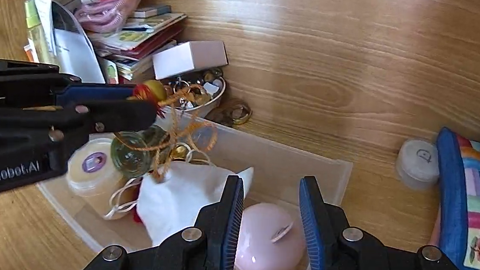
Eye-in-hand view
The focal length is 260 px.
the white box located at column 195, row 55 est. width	1.4 in
